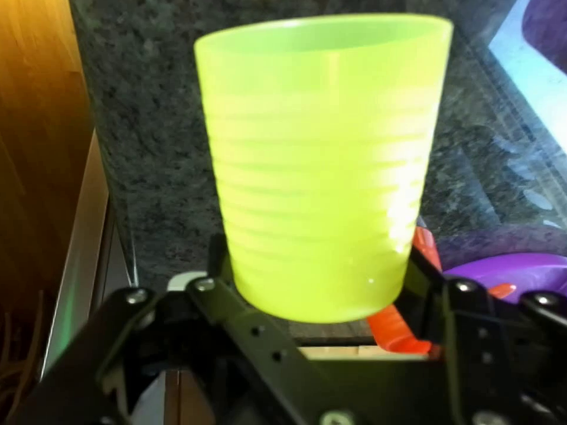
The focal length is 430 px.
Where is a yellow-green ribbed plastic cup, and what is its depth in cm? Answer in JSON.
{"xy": [321, 84], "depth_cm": 9.6}
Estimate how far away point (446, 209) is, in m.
0.337
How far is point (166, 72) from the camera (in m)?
0.228
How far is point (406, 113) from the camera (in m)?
0.103
